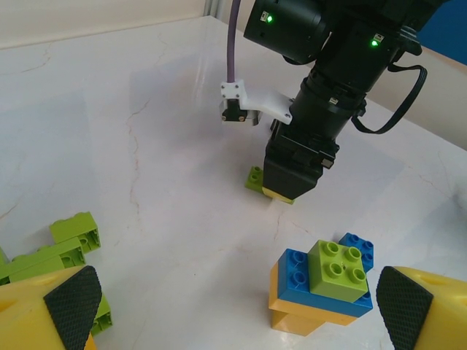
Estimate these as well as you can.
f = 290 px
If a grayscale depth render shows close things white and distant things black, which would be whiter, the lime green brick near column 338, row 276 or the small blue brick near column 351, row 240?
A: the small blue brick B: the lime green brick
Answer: B
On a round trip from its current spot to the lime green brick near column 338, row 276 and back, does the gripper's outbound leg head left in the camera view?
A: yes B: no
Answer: B
